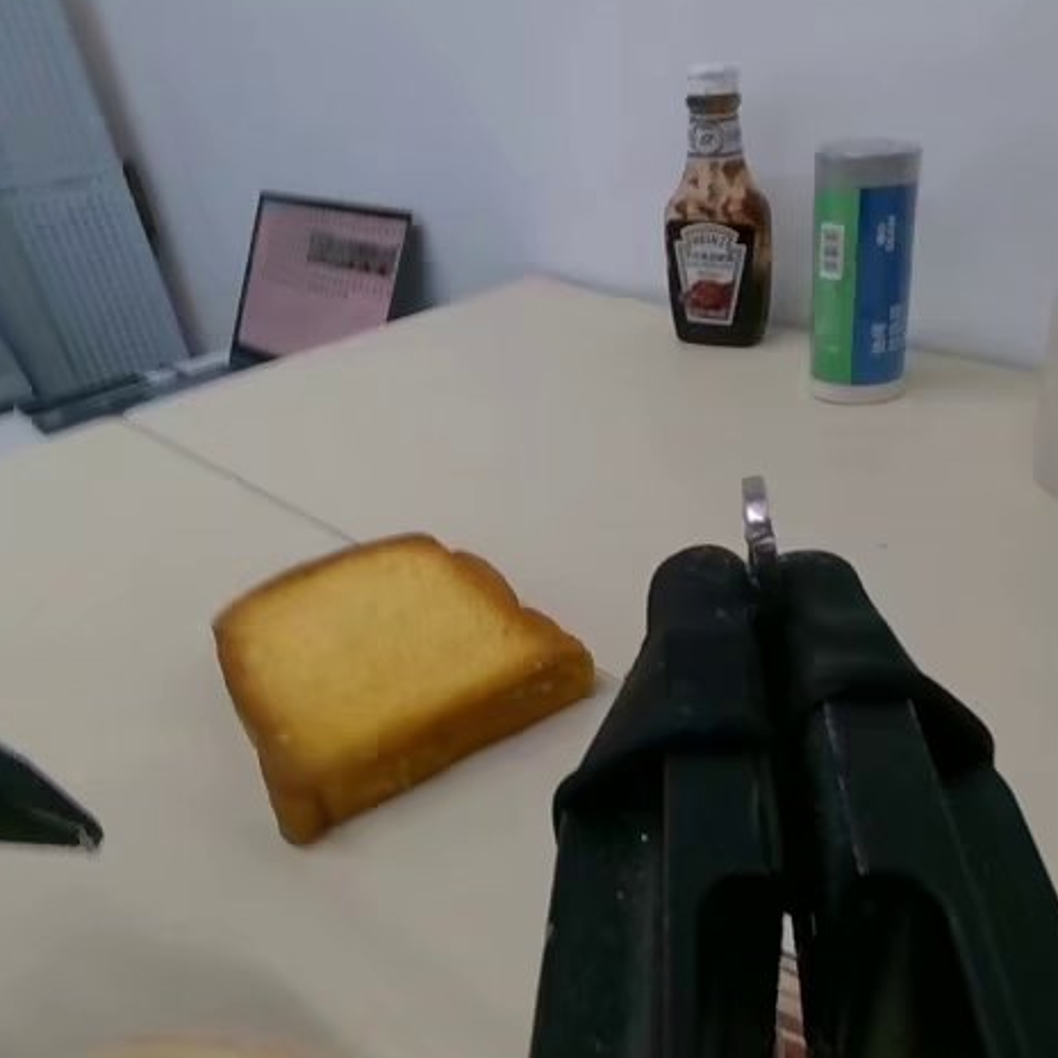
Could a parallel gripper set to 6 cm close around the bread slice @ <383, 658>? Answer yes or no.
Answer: no
